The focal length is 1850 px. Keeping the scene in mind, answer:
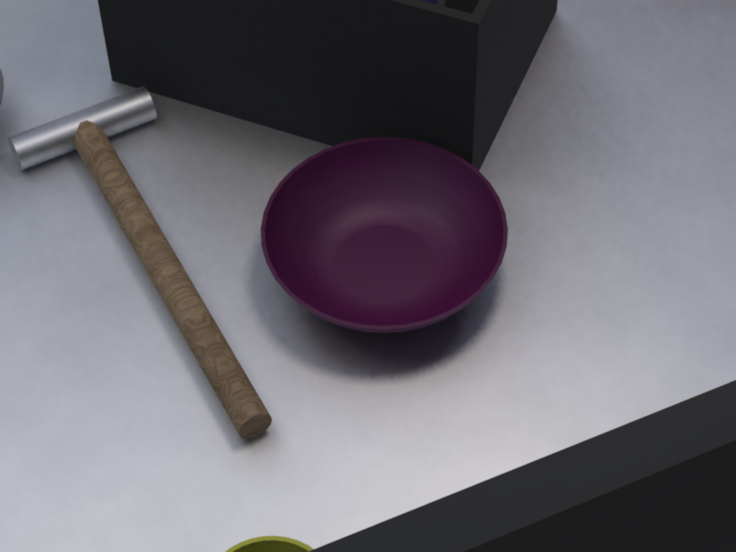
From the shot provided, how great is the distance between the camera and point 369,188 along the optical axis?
4.475 feet

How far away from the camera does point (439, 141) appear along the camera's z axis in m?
1.36

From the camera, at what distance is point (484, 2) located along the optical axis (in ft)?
4.14

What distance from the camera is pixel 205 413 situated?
126.4 centimetres

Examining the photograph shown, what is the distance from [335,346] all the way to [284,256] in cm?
7.6

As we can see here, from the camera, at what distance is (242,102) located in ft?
4.63

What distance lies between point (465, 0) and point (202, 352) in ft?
1.34

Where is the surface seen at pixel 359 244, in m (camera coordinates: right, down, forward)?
(-0.006, -0.023, 1.347)

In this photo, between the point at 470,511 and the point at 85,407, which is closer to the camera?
the point at 470,511

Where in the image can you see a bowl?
(384, 233)

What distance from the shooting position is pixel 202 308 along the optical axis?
128.9cm

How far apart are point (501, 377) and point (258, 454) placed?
0.579 feet

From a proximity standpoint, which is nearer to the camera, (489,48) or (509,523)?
(509,523)

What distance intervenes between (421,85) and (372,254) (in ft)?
0.42

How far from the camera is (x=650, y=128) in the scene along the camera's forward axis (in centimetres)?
141.7

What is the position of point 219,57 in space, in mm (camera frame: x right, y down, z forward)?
(-111, -163, 1381)

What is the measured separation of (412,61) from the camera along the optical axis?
1302 mm

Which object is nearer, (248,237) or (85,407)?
(85,407)
